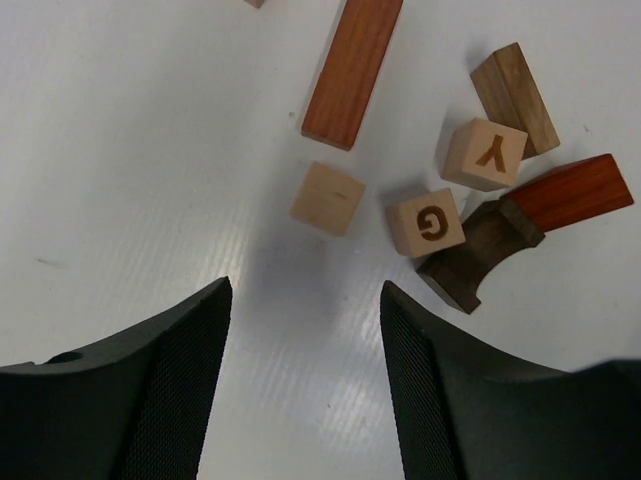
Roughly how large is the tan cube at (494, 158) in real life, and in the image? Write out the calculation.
True span ≈ 3.8 cm
Edge pixels: (450, 146), (519, 165)
Span in the image = √((519 − 450)² + (165 − 146)²) = 72 px
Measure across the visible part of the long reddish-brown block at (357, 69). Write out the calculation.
True span ≈ 2.8 cm
Edge pixels: (326, 59), (376, 76)
Span in the image = √((376 − 326)² + (76 − 59)²) = 53 px
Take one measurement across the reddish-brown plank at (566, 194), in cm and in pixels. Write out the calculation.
True span ≈ 3.2 cm
Edge pixels: (558, 167), (576, 222)
Span in the image = √((576 − 558)² + (222 − 167)²) = 58 px
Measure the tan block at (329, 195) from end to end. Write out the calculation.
True span ≈ 3.0 cm
Edge pixels: (316, 226), (340, 172)
Span in the image = √((340 − 316)² + (226 − 172)²) = 59 px
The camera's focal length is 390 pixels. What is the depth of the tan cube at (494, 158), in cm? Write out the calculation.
Depth = focal length × true span ÷ span in the image = 390 × 3.8 ÷ 72 = 20.6 cm
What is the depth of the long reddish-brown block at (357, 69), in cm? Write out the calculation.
Depth = focal length × true span ÷ span in the image = 390 × 2.8 ÷ 53 = 20.6 cm
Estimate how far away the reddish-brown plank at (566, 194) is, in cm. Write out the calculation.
Depth = focal length × true span ÷ span in the image = 390 × 3.2 ÷ 58 = 21.5 cm
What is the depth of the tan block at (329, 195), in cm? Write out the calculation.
Depth = focal length × true span ÷ span in the image = 390 × 3.0 ÷ 59 = 19.8 cm
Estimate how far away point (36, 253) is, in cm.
21.9
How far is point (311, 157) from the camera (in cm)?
22.7
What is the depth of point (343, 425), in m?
0.231
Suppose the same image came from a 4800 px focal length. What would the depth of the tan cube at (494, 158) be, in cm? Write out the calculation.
Depth = focal length × true span ÷ span in the image = 4800 × 3.8 ÷ 72 = 253.3 cm
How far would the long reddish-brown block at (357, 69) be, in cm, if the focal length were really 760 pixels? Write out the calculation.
Depth = focal length × true span ÷ span in the image = 760 × 2.8 ÷ 53 = 40.2 cm
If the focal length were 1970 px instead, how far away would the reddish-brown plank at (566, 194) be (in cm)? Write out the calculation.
Depth = focal length × true span ÷ span in the image = 1970 × 3.2 ÷ 58 = 108.7 cm
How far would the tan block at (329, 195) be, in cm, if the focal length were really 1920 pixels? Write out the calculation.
Depth = focal length × true span ÷ span in the image = 1920 × 3.0 ÷ 59 = 97.6 cm
